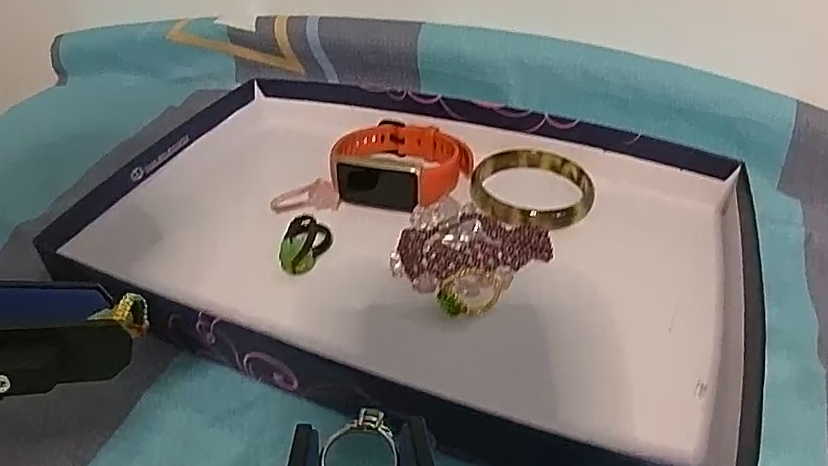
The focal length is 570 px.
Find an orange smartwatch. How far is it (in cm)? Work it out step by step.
Pixel: (395, 163)
Edges: (330, 156), (462, 175)
Size in pixels = √((462 − 330)² + (175 − 156)²) = 133 px
Actual size ≈ 6.4 cm
Distance = focal length × actual size / size in pixels = 570 × 6.4 / 133 = 27.4 cm
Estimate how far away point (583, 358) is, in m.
0.197
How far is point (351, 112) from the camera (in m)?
0.327
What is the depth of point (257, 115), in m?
0.354
